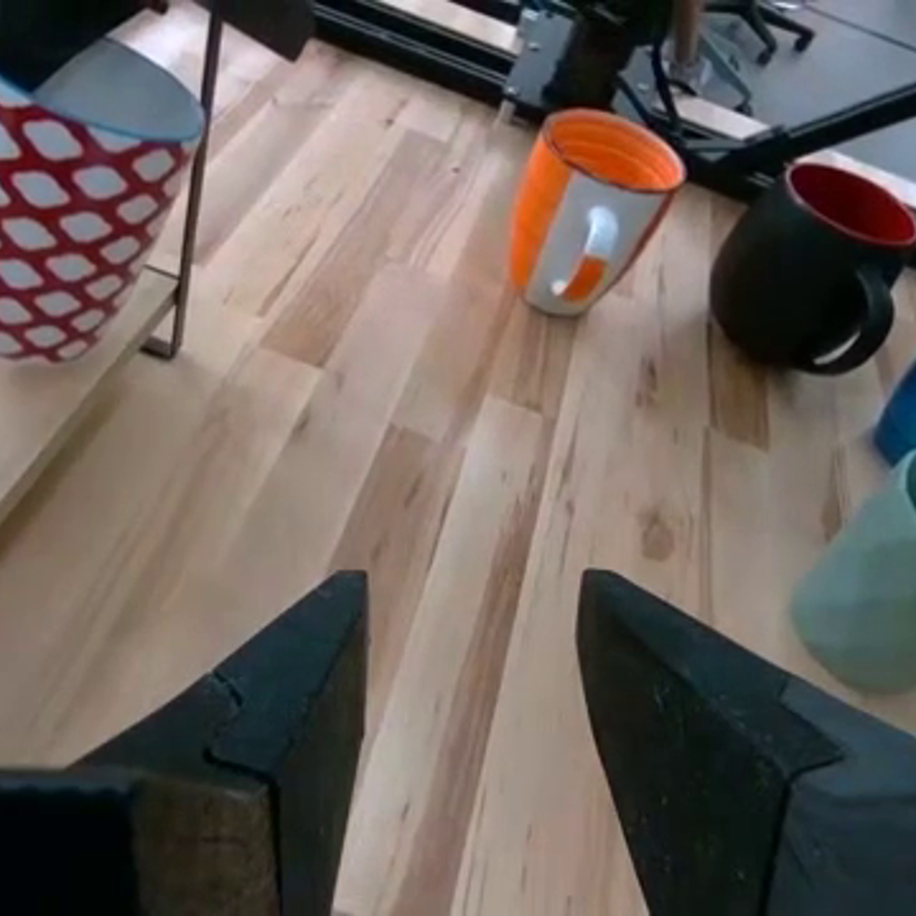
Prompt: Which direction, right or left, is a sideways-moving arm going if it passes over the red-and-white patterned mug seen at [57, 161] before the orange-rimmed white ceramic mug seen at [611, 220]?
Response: Right.

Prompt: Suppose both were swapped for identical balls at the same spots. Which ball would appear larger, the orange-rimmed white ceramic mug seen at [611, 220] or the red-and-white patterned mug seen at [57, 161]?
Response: The red-and-white patterned mug.

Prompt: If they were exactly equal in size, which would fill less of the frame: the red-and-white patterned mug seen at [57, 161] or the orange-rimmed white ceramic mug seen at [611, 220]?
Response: The orange-rimmed white ceramic mug.

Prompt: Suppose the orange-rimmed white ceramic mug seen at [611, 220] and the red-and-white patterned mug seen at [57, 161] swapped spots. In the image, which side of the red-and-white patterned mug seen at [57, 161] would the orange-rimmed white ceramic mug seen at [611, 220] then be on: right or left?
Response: Left.

